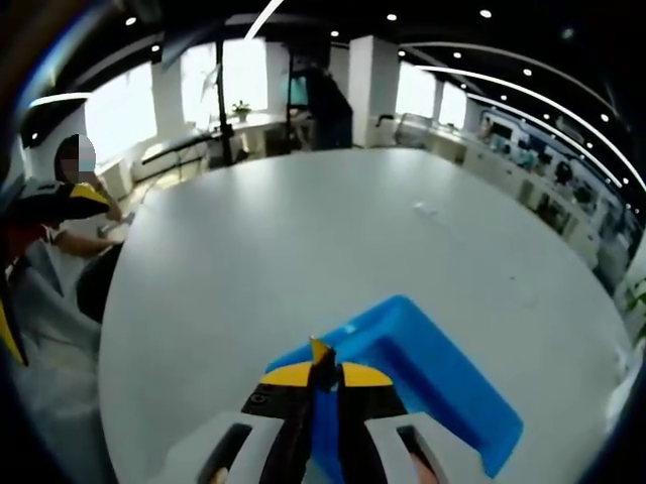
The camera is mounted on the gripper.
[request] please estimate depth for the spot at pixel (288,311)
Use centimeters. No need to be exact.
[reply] Roughly 22 cm.
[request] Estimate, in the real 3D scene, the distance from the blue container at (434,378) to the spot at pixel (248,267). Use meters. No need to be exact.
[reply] Roughly 0.24 m.
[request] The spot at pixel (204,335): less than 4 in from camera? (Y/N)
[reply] N.
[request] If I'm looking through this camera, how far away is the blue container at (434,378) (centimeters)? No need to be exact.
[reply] Roughly 14 cm.
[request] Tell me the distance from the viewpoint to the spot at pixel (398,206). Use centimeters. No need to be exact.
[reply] Roughly 40 cm.
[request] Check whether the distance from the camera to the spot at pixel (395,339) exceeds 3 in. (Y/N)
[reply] Y.
